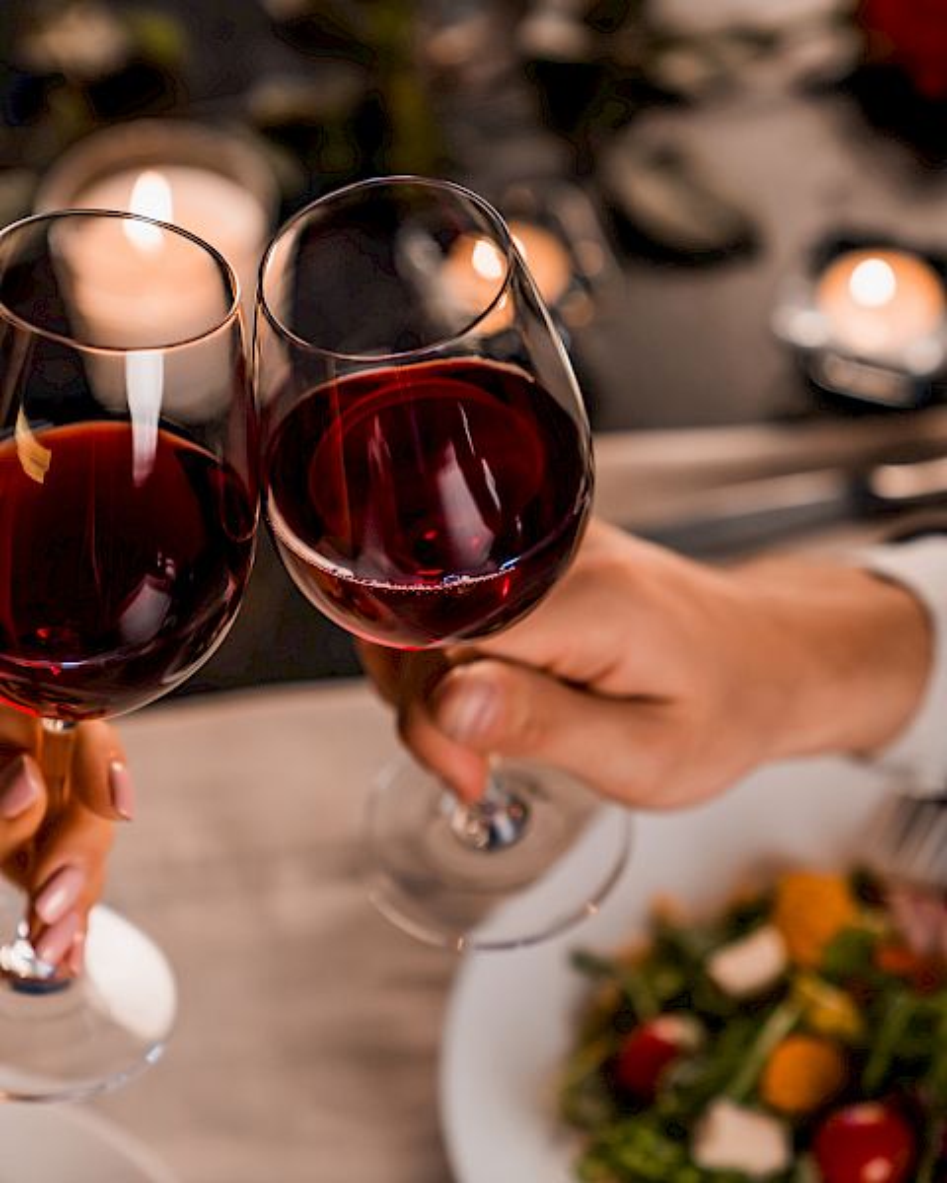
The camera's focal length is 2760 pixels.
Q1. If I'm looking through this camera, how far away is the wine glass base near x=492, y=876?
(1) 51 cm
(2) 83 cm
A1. (2) 83 cm

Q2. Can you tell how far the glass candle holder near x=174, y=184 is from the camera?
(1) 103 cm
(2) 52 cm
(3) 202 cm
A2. (1) 103 cm

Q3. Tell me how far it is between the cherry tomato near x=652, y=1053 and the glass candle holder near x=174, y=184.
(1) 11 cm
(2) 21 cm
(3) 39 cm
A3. (3) 39 cm

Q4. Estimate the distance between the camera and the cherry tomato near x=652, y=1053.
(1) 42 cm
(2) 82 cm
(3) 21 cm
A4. (2) 82 cm

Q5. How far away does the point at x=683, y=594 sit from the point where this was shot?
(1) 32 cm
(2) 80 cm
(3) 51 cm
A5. (2) 80 cm

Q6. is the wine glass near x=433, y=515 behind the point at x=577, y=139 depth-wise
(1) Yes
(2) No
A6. (2) No

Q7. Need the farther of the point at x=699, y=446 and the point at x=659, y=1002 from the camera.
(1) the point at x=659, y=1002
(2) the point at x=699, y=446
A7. (2) the point at x=699, y=446

